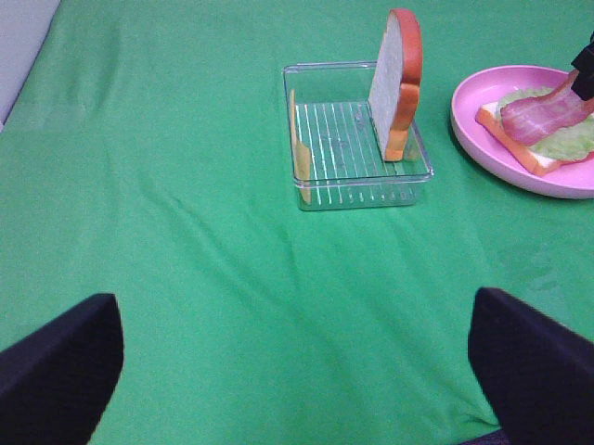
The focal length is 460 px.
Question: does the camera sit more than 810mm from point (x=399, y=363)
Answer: No.

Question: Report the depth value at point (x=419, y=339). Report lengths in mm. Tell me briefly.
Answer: About 376mm from the camera.

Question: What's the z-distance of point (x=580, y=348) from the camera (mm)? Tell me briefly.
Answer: It's roughly 87mm from the lens.

